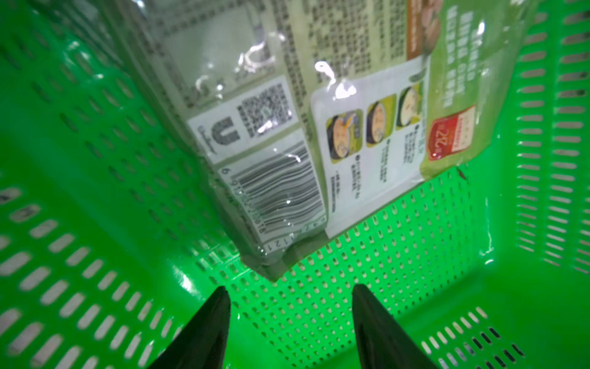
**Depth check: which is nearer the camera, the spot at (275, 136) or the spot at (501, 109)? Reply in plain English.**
In the comparison between the spot at (275, 136) and the spot at (501, 109), the closer to the camera is the spot at (275, 136).

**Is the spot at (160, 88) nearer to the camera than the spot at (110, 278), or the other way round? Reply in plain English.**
Of the two, the spot at (110, 278) and the spot at (160, 88), the one nearest the camera is the spot at (160, 88).

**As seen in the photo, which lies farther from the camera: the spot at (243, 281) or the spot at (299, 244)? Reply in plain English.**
Of the spot at (243, 281) and the spot at (299, 244), the one with the larger depth is the spot at (243, 281).

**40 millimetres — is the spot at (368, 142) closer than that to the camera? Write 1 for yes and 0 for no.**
0

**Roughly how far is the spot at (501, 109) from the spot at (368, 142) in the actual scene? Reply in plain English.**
The distance separating the spot at (501, 109) and the spot at (368, 142) is roughly 91 millimetres.

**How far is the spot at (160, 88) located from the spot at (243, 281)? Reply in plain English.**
Between the spot at (160, 88) and the spot at (243, 281), the distance is 108 millimetres.

